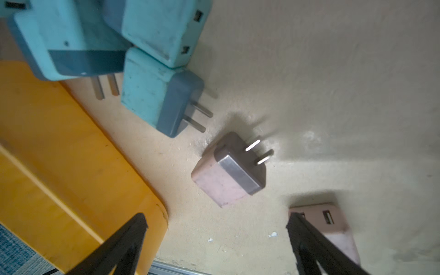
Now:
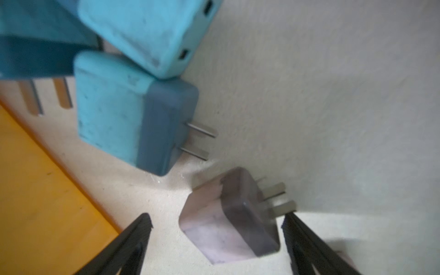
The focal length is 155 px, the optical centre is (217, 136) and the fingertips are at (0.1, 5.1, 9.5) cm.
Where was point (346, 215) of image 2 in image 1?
[331, 168]
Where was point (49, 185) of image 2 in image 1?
[106, 152]
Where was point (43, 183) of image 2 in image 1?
[103, 151]
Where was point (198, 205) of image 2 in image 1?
[202, 161]
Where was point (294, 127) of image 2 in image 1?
[274, 94]
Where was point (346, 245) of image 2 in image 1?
[336, 196]
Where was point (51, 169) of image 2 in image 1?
[107, 143]
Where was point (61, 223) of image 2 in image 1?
[116, 178]
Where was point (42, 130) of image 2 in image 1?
[99, 115]
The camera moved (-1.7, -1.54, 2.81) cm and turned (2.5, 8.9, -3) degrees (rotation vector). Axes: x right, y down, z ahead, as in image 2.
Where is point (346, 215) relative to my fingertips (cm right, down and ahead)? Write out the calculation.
In image 1: (331, 168)
Lens distortion: small
With the camera's turn undone = (331, 168) rotated by (-2.5, -8.9, 3) degrees = (297, 177)
Parallax in x = 297 - 346 = -49 px
Pixels from centre = 297 - 217 = 80 px
Depth = (focal length * move right - pixels from centre * move ahead) / parallax = (155 * (-1.7) - 80 * 2.81) / (-49) = (-263.5 - 224.8) / (-49) = -488.3 / (-49) = 10.0 cm
Right of the camera ≈ 8.4 cm
Down from the camera ≈ 4.8 cm
From the fingertips = (right, down, depth) - fingertips = (8.4, 4.8, 10.0) - (0.1, 5.1, 9.5) = (8.3, -0.3, 0.5) cm
Is that point where the fingertips would close? no
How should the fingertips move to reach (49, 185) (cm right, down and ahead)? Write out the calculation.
In image 1: (106, 152)
Lens distortion: small, but non-square pixels can throw off triangulation
Depth ≈ 10.6 cm
Right of the camera ≈ -11.6 cm
Down from the camera ≈ 3.1 cm
From the fingertips = (right, down, depth) - fingertips = (-11.6, 3.1, 10.6) - (0.1, 5.1, 9.5) = (-11.7, -2.0, 1.1) cm
Is that point where the fingertips would close? no
